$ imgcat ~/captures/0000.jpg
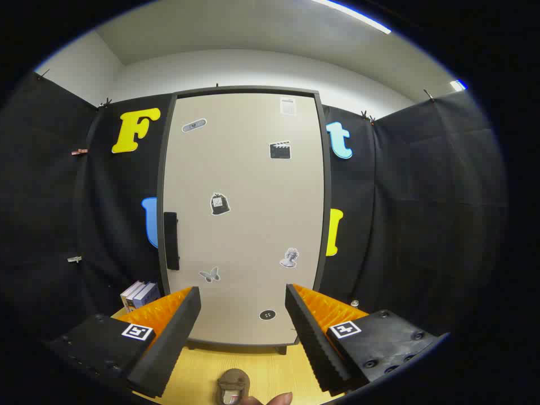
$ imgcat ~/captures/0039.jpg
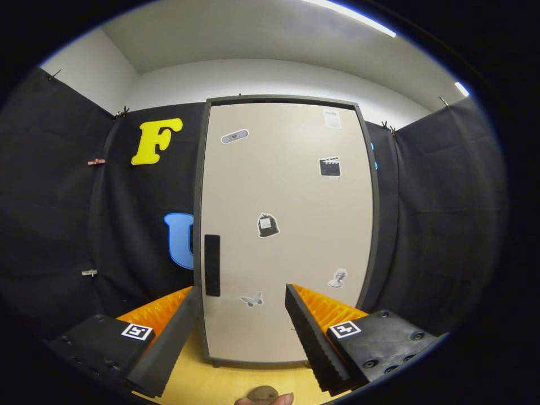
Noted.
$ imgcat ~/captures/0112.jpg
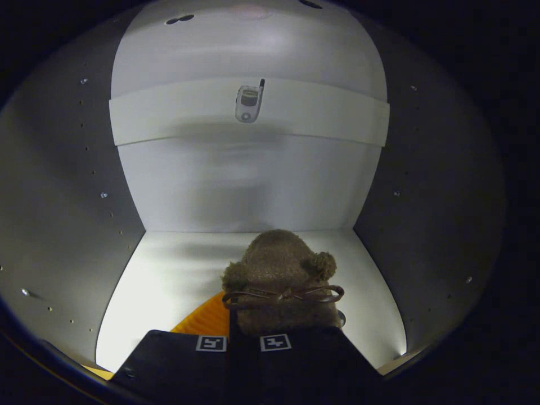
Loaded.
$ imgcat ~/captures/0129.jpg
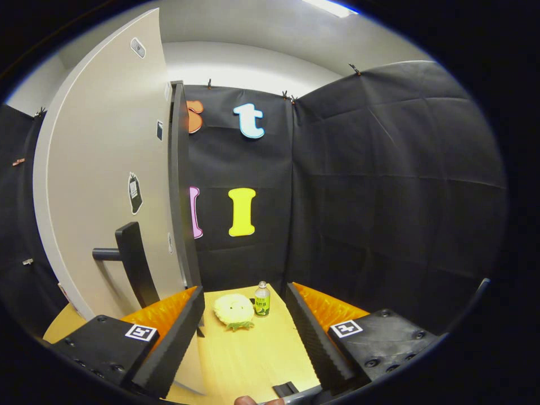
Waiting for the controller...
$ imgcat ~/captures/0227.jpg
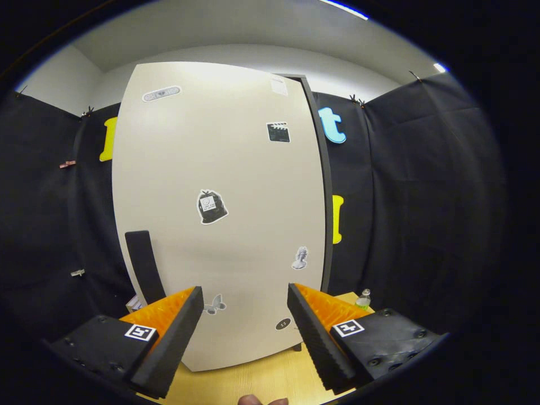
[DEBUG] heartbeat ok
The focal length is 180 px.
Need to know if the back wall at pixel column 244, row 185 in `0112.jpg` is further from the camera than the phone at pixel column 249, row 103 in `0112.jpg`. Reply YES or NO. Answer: YES
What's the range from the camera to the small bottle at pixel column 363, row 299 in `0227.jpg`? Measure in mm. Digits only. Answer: 517
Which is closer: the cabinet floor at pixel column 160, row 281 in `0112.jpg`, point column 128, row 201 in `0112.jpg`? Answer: cabinet floor at pixel column 160, row 281 in `0112.jpg`
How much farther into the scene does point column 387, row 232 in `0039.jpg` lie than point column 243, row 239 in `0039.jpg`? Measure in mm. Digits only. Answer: 652
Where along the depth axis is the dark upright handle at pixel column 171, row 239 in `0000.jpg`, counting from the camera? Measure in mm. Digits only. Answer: 341
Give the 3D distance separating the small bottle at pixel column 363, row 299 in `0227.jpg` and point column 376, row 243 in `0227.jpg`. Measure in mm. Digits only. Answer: 605
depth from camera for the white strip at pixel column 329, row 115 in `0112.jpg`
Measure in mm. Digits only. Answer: 183
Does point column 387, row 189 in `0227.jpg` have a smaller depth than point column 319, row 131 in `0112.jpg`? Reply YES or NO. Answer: NO
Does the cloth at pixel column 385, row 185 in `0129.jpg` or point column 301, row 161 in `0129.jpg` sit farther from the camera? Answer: point column 301, row 161 in `0129.jpg`
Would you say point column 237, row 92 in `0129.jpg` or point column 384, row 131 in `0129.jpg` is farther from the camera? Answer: point column 237, row 92 in `0129.jpg`
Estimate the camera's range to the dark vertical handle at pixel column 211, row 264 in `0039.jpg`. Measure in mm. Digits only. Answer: 317
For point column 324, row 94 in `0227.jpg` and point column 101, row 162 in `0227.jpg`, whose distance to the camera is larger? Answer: point column 324, row 94 in `0227.jpg`
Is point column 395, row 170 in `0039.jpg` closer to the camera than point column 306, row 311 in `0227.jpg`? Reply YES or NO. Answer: NO
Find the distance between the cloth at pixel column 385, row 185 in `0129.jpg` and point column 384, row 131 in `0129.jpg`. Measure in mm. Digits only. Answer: 260
